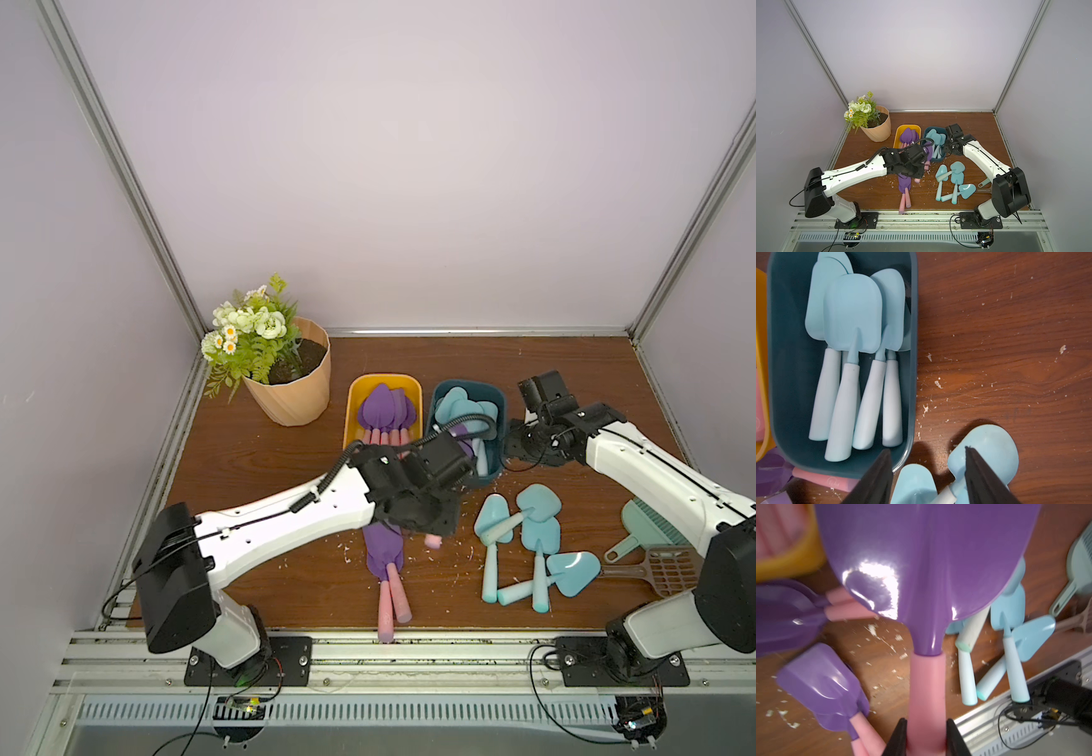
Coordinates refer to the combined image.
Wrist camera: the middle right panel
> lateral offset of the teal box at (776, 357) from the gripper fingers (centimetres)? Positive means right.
-17.3
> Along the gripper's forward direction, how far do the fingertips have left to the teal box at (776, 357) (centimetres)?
9.7
